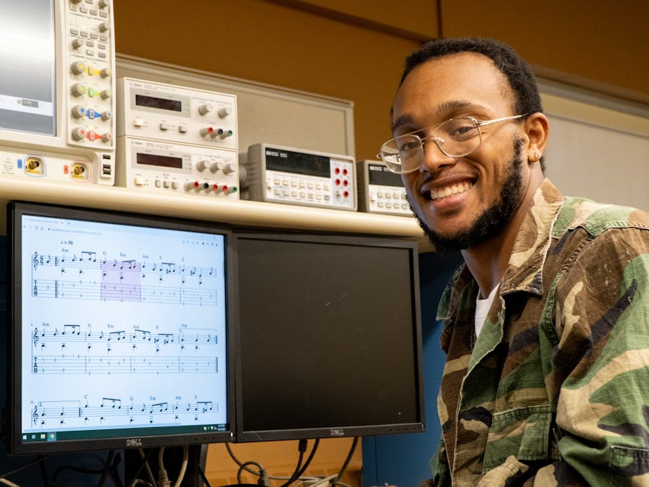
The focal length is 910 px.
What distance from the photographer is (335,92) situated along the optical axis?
3049 millimetres

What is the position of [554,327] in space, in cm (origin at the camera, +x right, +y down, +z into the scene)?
(26, 10, 104)

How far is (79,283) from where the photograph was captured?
134cm

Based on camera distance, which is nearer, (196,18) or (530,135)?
(530,135)

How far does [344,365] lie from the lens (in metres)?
1.64

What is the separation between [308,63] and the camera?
300 cm

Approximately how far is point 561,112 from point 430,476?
7.91 feet

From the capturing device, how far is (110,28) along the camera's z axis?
1454 mm

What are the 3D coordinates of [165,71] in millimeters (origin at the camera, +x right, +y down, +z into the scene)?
(-454, -490, 2583)

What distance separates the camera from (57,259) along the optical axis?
133 centimetres

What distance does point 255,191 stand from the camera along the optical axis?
63.2 inches

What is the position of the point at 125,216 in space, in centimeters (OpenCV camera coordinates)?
(-31, -4, 140)

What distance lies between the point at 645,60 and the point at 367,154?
1722mm

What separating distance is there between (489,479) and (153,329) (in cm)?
60

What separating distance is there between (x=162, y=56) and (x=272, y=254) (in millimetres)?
1217

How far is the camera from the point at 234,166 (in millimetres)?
1566

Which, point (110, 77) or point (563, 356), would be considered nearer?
point (563, 356)

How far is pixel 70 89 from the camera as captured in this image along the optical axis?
1.40 metres

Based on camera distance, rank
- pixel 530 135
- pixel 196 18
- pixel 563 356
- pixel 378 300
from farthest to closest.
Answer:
pixel 196 18, pixel 378 300, pixel 530 135, pixel 563 356

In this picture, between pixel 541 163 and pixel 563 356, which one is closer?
pixel 563 356

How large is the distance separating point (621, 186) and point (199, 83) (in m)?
2.20

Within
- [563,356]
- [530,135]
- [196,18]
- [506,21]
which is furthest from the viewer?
[506,21]

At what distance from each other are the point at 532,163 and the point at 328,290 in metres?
0.49
